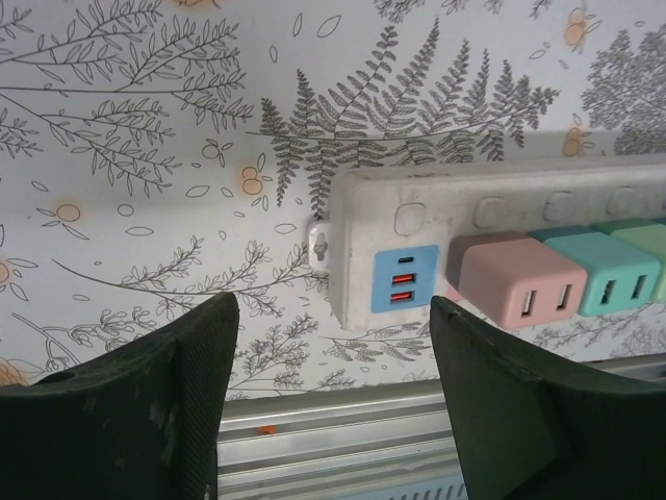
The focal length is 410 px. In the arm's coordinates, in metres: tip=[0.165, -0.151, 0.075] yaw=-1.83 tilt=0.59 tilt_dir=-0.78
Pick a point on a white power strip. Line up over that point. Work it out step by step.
White power strip: pixel (396, 207)
Where the gripper would land: (292, 243)
Offset right in the picture ≈ 0.041 m
Offset up in the picture ≈ 0.023 m
Picture right, in the arm's axes = (cos(yaw), sin(yaw)) = (cos(-1.83), sin(-1.83)) = (-0.256, -0.967)
Picture up, in the arm's axes = (-sin(yaw), cos(yaw)) = (0.967, -0.256)
Move = offset right × picture right + offset up × picture up = 0.041 × (-0.256, -0.967) + 0.023 × (0.967, -0.256) = (0.012, -0.046) m
Target = tip + move = (0.165, -0.151) + (0.012, -0.046) = (0.177, -0.197) m
Length of the move = √(0.012² + (-0.046)²) = 0.048 m
Lined up before the move (within 0.02 m)? 0.048 ≥ 0.02, so no
